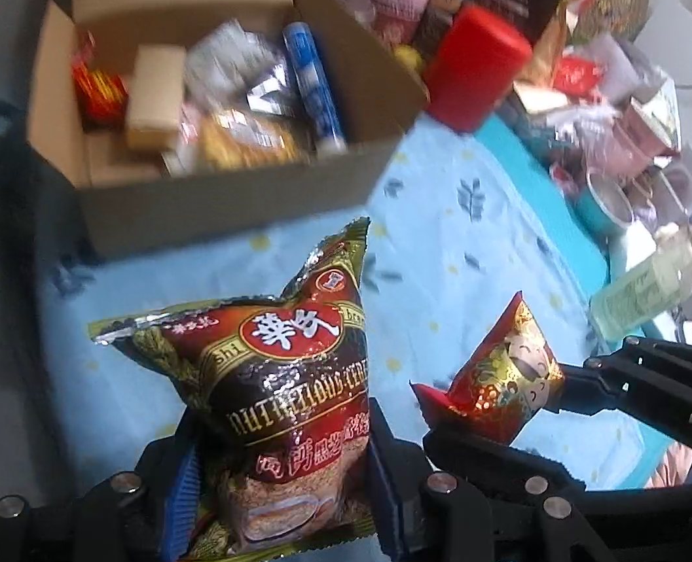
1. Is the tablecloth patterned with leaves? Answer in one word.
Yes
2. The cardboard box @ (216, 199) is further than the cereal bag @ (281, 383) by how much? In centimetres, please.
16.7 cm
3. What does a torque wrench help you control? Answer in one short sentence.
It helps you control how tightly a bolt or nut is turned.
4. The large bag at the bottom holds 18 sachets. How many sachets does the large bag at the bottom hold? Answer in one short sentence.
The large bag holds 18 sachets.
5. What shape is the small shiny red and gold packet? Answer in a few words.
Roughly a pointed pyramid.
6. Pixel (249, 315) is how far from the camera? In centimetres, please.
8.6 cm
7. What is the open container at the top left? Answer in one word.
Box
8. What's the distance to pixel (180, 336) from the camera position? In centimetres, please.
7.8 cm
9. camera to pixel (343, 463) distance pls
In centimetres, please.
8.6 cm
